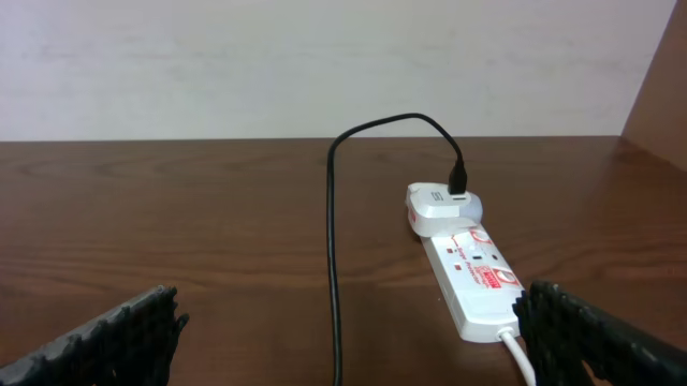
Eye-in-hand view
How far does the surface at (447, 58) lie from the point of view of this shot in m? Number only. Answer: 0.56
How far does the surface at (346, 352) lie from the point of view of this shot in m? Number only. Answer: 0.27
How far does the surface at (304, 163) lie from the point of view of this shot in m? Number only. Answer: 0.54
